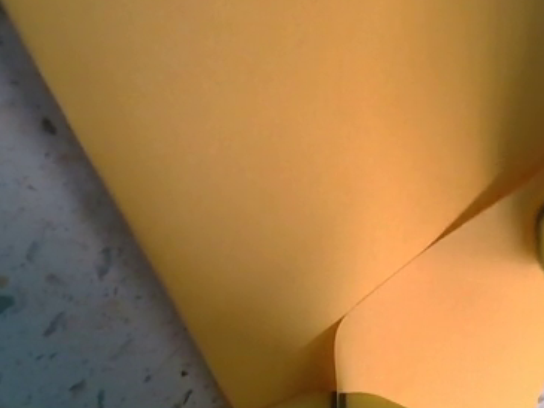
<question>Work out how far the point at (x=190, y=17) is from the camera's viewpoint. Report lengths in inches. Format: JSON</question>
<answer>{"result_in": 2.8}</answer>
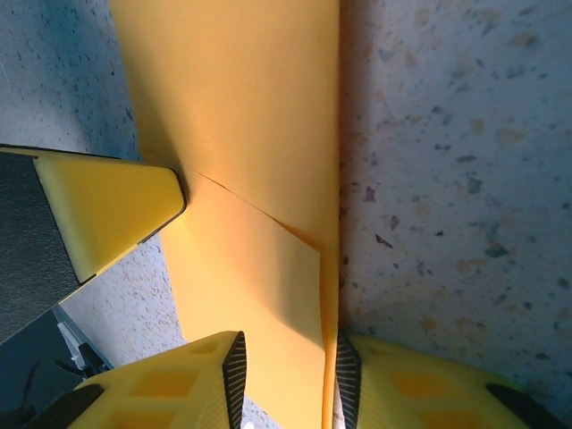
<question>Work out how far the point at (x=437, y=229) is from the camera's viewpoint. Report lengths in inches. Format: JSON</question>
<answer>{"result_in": 2.5}</answer>
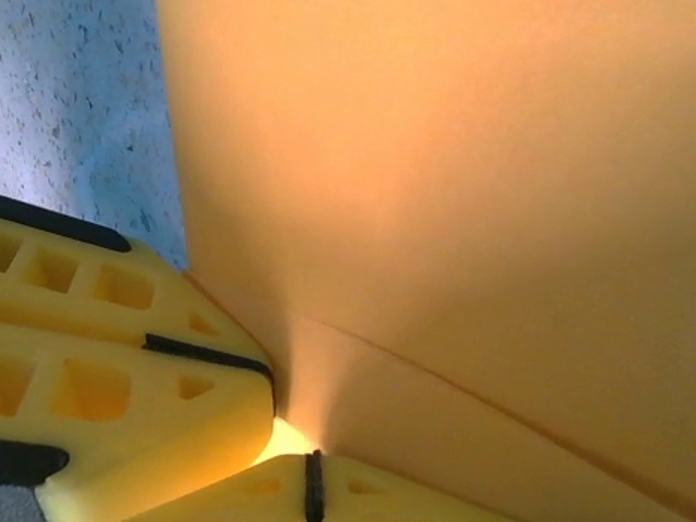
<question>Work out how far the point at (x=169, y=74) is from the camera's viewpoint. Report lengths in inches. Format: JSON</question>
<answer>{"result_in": 4.0}</answer>
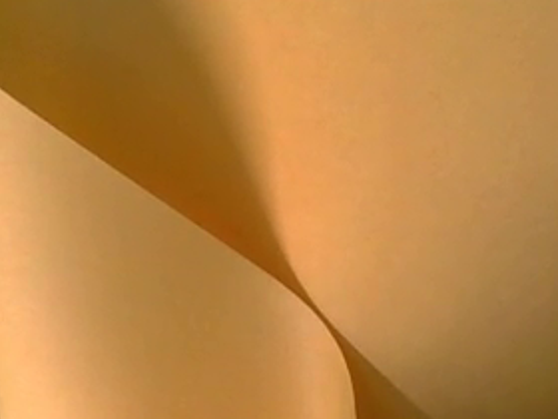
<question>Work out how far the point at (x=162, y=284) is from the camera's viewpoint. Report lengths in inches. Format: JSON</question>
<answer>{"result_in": 3.8}</answer>
